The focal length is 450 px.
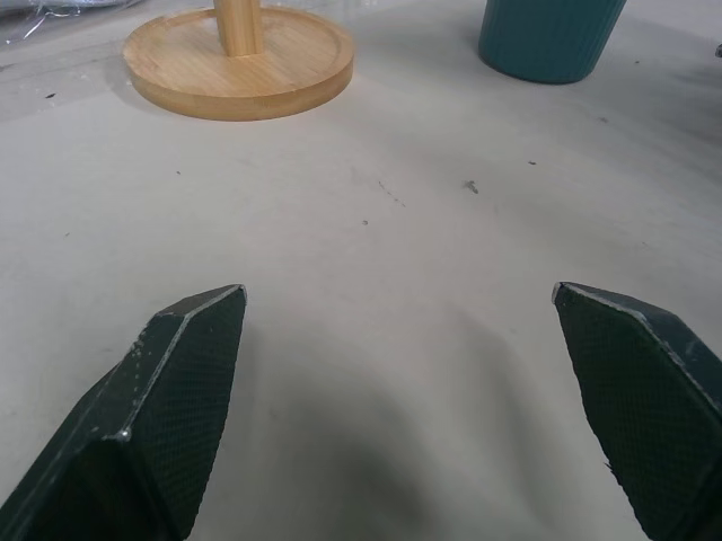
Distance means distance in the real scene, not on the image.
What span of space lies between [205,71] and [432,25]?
6.83 inches

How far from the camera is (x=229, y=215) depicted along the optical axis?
0.557 feet

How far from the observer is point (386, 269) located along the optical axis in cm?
15.5

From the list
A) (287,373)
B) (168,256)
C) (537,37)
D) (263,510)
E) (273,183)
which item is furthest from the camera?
(537,37)

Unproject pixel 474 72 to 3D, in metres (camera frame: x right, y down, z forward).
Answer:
(0.068, -0.120, 0.265)

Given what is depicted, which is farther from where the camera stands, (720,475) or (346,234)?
(346,234)

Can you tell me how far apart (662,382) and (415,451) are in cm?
6.5

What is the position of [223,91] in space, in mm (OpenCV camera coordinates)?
(-66, -88, 215)

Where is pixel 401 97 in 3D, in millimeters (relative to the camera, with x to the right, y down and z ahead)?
(22, -94, 239)

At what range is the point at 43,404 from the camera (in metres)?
0.116

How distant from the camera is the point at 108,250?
15.4cm

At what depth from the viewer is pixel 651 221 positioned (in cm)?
17.7

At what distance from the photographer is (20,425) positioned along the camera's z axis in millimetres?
112

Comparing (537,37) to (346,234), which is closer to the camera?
(346,234)

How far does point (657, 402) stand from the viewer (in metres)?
0.065

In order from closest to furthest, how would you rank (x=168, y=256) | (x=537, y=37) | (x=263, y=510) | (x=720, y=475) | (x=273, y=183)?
(x=720, y=475)
(x=263, y=510)
(x=168, y=256)
(x=273, y=183)
(x=537, y=37)

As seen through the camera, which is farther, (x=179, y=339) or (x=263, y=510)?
(x=263, y=510)

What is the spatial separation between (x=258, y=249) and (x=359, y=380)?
2.44 inches

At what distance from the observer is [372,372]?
0.418 ft

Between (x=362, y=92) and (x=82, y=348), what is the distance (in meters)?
0.185

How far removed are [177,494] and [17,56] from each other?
0.943ft

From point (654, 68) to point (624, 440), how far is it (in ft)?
0.990

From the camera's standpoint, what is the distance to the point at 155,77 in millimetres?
224
